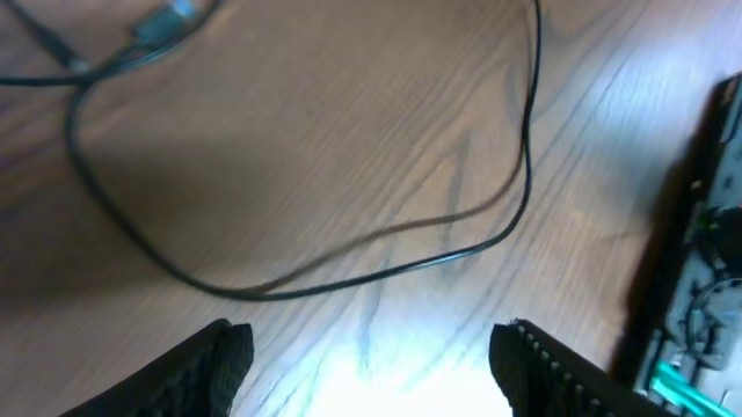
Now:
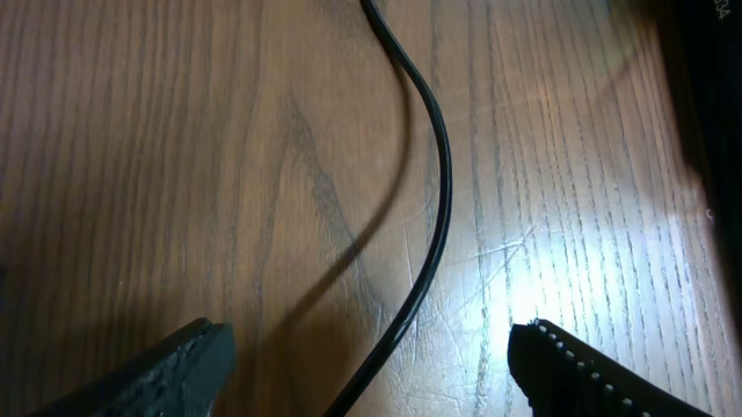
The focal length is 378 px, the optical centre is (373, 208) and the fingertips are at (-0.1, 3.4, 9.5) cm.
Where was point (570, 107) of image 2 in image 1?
[588, 232]
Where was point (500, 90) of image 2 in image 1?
[559, 202]
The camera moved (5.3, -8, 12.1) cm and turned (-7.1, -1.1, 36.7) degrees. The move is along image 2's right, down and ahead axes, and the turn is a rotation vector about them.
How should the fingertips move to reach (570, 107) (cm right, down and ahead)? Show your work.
Same point in image 1: (588, 232)
Lens distortion: small
Corrected for the turn = (588, 232) rotated by (7.1, 1.1, -36.7) degrees = (558, 48)
Shift in y = 48 - 107 = -59 px
Pixels from centre = 48 - 208 = -160 px
Depth = (focal length · move down - pixels from centre · move ahead) / shift = (378 · (-8) - (-160) · 12.1) / (-59) = (-3024 - (-1936)) / (-59) = -1088 / (-59) = 18.4 cm
Right of the camera = (x - centre x) · depth / focal length = (570 - 373) · 18.4 / 378 = 9.6 cm
Down from the camera = (y - centre y) · depth / focal length = (107 - 208) · 18.4 / 378 = -4.9 cm
From the fingertips = (right, down, depth) - fingertips = (9.6, -4.9, 18.4) - (-0.1, 3.4, 9.5) = (9.7, -8.3, 8.9) cm
If I closed now, would that point be between the fingertips? no
